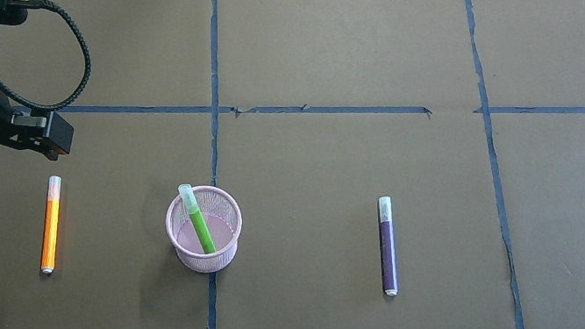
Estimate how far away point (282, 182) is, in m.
0.860
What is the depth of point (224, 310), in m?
0.795
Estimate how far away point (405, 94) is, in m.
0.905
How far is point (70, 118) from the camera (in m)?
0.891
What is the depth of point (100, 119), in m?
0.892
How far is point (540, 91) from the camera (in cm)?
91.4
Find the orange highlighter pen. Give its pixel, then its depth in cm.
(48, 259), 80.9 cm
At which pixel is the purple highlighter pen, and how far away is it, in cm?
(385, 208), 84.0 cm
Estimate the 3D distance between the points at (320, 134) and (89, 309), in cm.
40.1
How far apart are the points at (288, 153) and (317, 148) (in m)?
0.041
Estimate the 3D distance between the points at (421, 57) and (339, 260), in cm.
34.7
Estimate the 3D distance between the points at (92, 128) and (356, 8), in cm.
45.1
